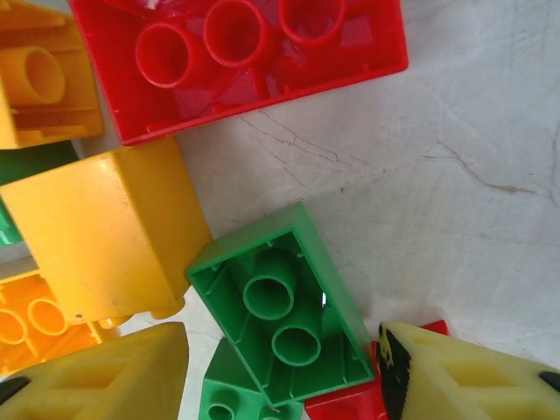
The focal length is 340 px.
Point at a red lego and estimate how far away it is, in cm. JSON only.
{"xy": [271, 48], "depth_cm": 8.3}
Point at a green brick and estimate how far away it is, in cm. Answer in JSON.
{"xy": [20, 164], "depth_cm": 8.7}
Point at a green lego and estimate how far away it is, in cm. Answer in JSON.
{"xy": [300, 339], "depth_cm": 10.2}
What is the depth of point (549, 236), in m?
0.094
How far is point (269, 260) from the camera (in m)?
0.094
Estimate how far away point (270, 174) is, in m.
0.100
